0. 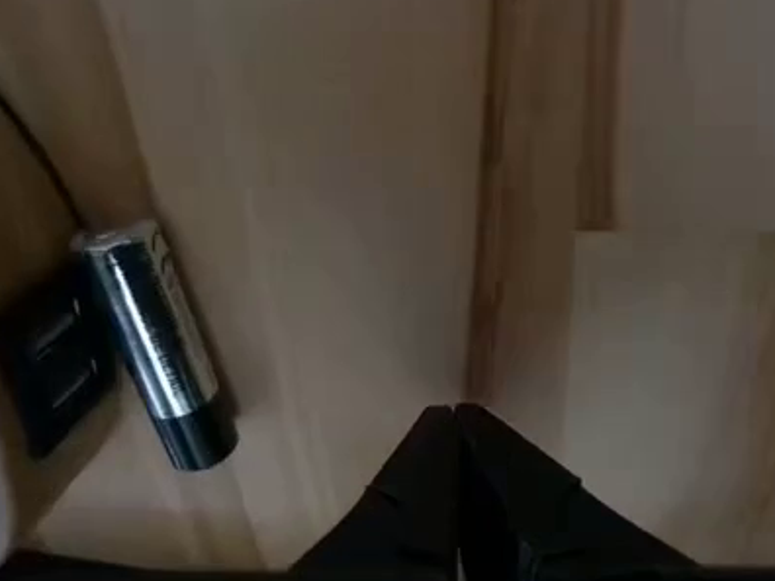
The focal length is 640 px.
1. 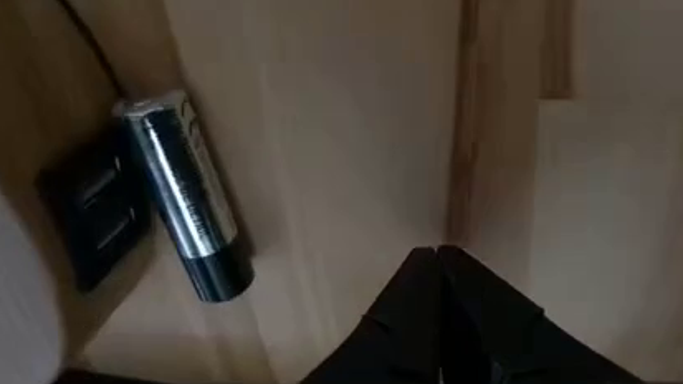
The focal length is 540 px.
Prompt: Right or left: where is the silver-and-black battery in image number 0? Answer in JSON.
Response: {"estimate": "left"}

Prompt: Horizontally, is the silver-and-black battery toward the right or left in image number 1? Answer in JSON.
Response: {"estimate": "left"}

